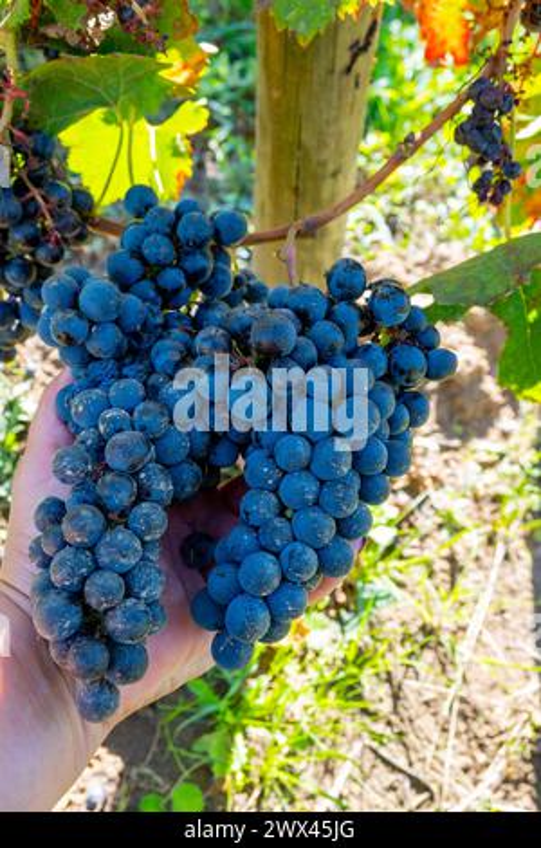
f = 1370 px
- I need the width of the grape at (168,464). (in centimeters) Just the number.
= 13.5
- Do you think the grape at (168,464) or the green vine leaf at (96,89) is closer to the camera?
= grape
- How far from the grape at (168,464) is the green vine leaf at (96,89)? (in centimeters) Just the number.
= 16.3
